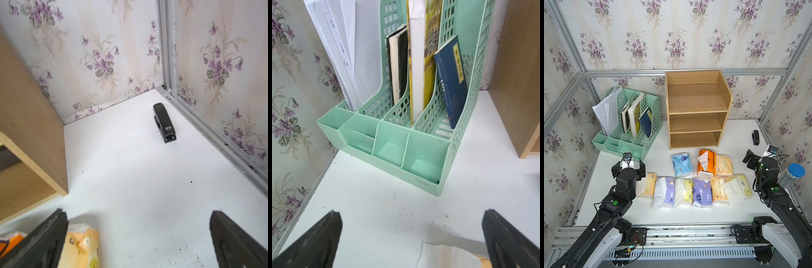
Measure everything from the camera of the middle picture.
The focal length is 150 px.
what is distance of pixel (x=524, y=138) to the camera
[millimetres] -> 302 millimetres.
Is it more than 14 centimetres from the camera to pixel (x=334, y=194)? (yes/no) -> Yes.
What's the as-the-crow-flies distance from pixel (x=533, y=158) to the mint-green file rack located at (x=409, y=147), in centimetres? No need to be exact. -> 27 centimetres.
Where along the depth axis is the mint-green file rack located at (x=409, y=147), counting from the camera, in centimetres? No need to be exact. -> 31 centimetres.
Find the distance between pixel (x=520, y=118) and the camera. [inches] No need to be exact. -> 12 inches.
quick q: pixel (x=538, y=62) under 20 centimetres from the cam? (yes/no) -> No.
